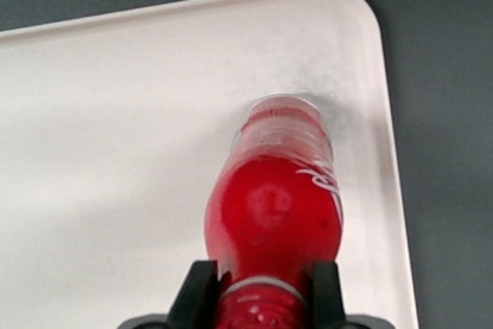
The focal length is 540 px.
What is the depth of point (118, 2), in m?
0.310
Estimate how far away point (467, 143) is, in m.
0.313
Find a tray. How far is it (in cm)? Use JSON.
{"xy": [27, 172], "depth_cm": 32.7}
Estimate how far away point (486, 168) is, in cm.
31.5
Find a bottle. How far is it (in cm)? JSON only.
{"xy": [273, 207], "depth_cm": 17.1}
